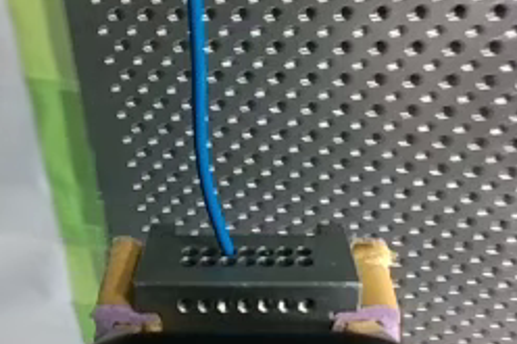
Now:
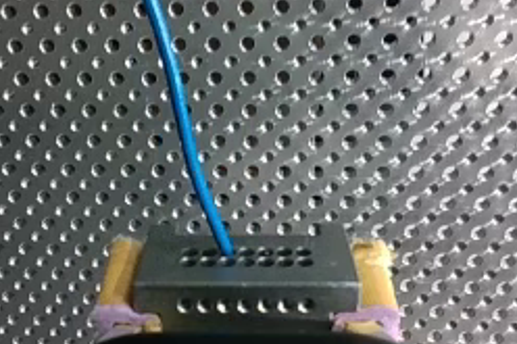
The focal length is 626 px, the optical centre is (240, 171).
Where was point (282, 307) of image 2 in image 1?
moved
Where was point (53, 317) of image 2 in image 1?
[325, 105]
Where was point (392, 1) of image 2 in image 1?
out of view
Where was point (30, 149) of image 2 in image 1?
out of view
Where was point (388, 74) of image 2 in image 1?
out of view
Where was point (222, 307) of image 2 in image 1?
moved
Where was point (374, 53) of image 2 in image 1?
out of view
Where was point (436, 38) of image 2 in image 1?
out of view
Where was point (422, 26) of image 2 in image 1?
out of view
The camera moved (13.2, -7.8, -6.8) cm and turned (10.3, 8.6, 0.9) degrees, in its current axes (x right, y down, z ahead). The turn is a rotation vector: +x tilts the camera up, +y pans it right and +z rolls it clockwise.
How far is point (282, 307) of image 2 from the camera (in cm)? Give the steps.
Match in image 1: it moved, so can't triangulate
Depth ≈ 11.4 cm
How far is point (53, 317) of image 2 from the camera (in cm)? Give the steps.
Match in image 1: (325, 105)
Lens distortion: small
Without the rotation = (325, 105) rotated by (-10.3, -8.6, -0.9) degrees = (230, 218)
Parallax in x = 230 - 53 = 177 px
Pixels from centre = 230 - 240 = -10 px
Depth = (focal length × move right - pixels from centre × move ahead) / parallax = (626 × 13.2 - (-10) × (-6.8)) / 177 = (8263.2 - 68) / 177 = 8195.2 / 177 = 46.3 cm
